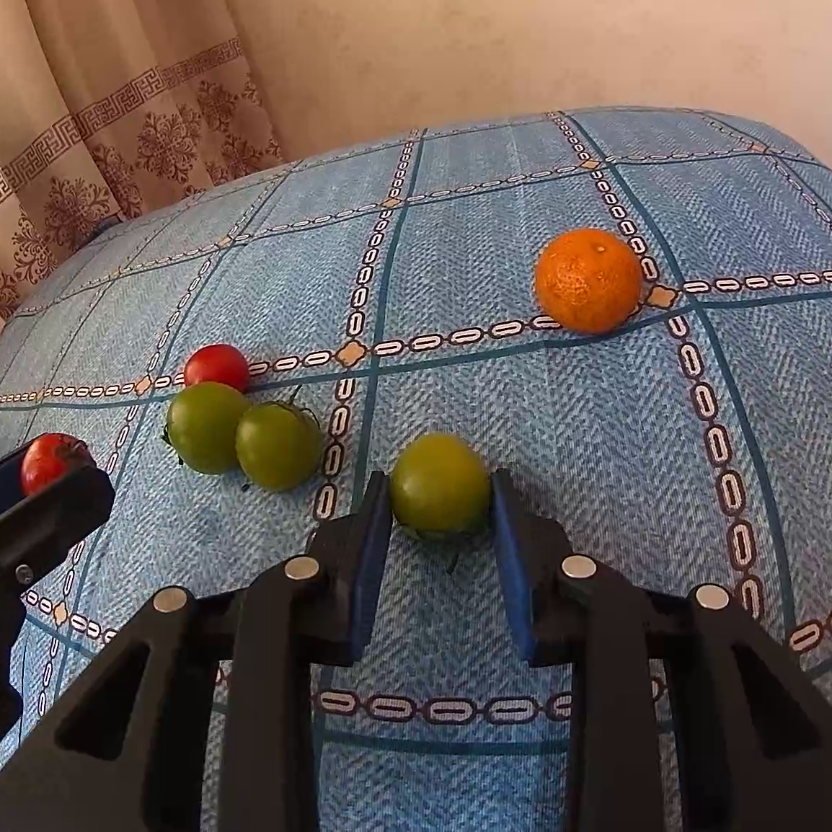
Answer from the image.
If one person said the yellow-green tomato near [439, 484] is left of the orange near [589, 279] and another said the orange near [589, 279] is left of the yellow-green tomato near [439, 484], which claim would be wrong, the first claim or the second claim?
the second claim
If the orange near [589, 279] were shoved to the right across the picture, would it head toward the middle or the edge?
the edge
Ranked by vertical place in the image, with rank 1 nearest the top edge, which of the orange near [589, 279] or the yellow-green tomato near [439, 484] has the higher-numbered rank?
the yellow-green tomato
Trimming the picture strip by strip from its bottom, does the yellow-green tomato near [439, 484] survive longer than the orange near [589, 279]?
no
